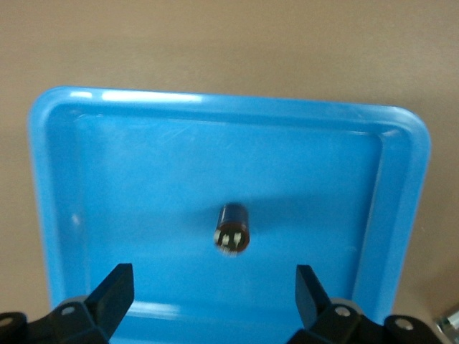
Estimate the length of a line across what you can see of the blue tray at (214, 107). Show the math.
Physical size ≈ 33.6 cm
Edge pixels: (39, 215), (414, 215)
Size in pixels = 414 - 39 = 375 px
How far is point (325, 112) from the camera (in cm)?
22.0
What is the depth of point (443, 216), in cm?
27.0
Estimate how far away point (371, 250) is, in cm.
26.7
